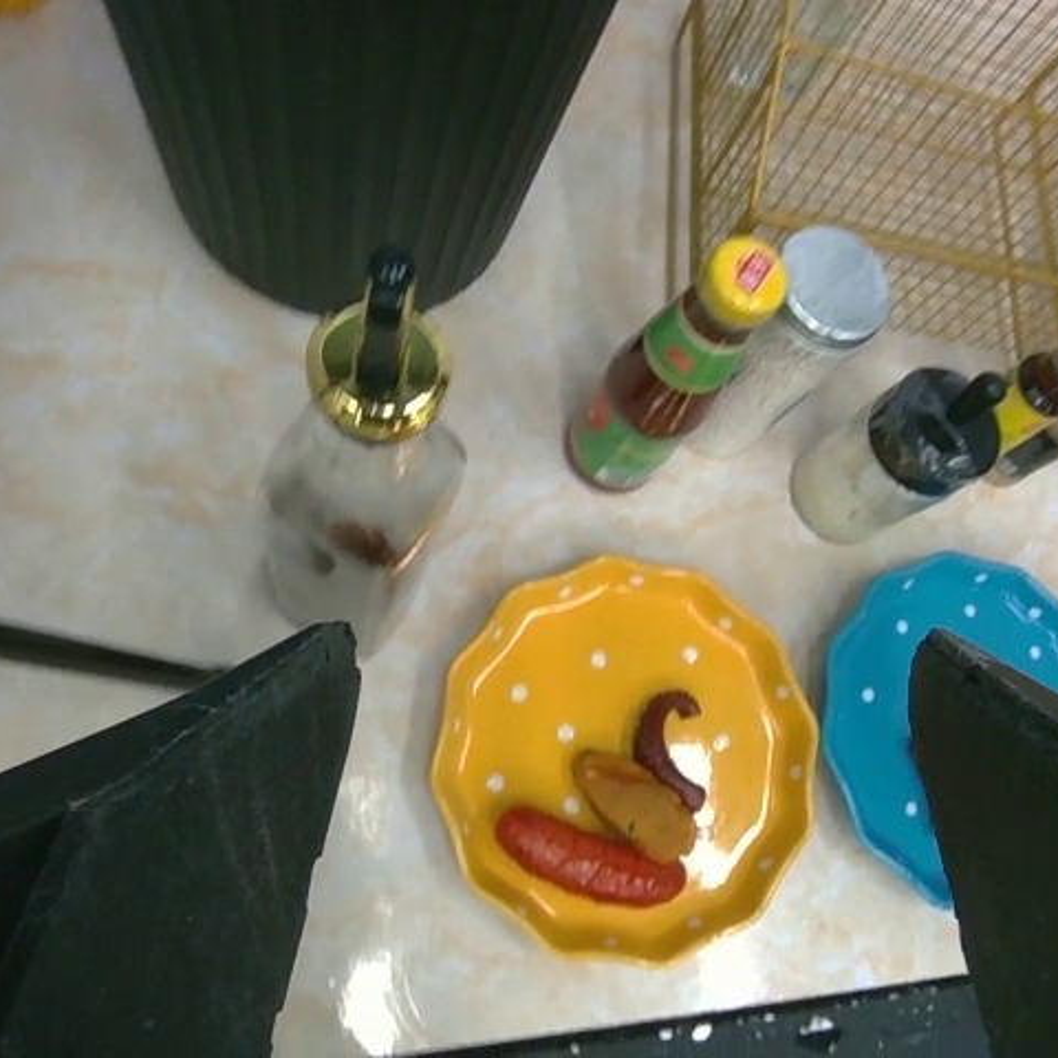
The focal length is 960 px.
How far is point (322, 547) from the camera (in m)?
0.300
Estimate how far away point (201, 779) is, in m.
0.097
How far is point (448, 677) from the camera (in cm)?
44.9
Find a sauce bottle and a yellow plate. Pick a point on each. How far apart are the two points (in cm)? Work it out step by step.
Sauce bottle: pixel (675, 362), depth ~ 39.8 cm
Yellow plate: pixel (624, 629), depth ~ 49.6 cm
Offset in the image plane ~ 12.3 cm
Depth offset = 49.6 - 39.8 = 9.8 cm
Total distance = sqrt(offset in the image plane**2 + depth offset**2) = sqrt(12.3**2 + 9.8**2) = 15.7 cm
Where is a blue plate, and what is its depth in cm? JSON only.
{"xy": [955, 594], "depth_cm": 56.0}
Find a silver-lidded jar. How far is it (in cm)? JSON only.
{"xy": [838, 298], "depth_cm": 42.0}
